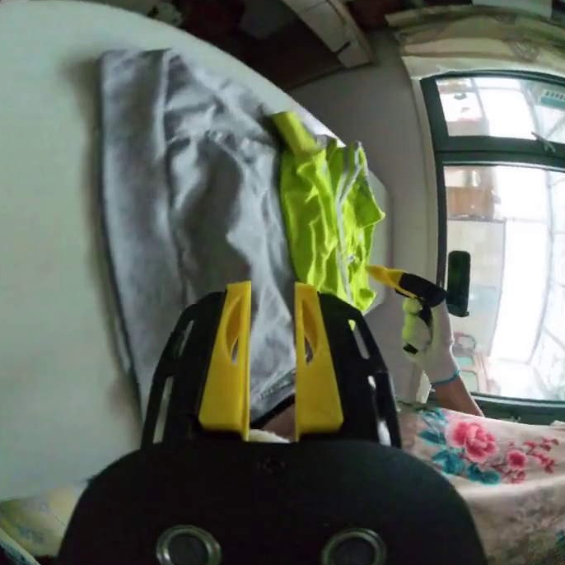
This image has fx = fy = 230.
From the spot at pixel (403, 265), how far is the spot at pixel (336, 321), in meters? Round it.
About 0.96 meters.

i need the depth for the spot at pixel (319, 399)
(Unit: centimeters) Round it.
7 centimeters or so.

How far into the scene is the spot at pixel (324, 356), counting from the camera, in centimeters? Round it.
About 8 centimeters.

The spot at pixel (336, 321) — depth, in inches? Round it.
Approximately 4 inches.

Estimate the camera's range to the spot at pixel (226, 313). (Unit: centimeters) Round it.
Approximately 10 centimeters.

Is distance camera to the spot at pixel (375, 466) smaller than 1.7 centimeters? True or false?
False

